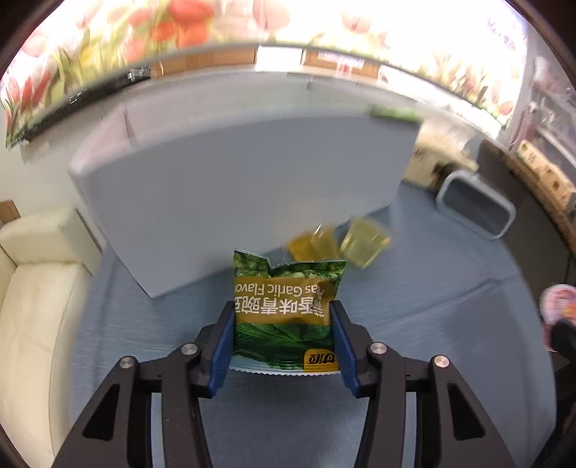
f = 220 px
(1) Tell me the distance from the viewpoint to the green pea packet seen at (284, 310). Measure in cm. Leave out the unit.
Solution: 10.6
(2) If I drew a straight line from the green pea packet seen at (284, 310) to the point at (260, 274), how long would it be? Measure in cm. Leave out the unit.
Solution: 2.4
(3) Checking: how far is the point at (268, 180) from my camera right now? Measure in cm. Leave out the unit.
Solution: 13.5
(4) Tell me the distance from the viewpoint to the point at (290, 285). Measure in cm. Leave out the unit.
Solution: 11.3
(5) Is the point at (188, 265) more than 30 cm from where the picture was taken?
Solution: No
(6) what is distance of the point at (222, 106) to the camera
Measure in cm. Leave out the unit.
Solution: 24.8
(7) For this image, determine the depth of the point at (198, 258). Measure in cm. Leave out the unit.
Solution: 15.2
